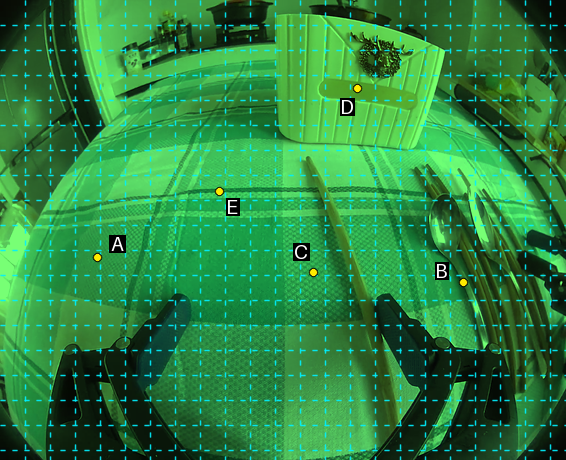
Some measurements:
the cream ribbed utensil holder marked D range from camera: 14.8 centimetres
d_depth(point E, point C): 3.9 centimetres
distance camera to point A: 12.6 centimetres
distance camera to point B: 11.0 centimetres
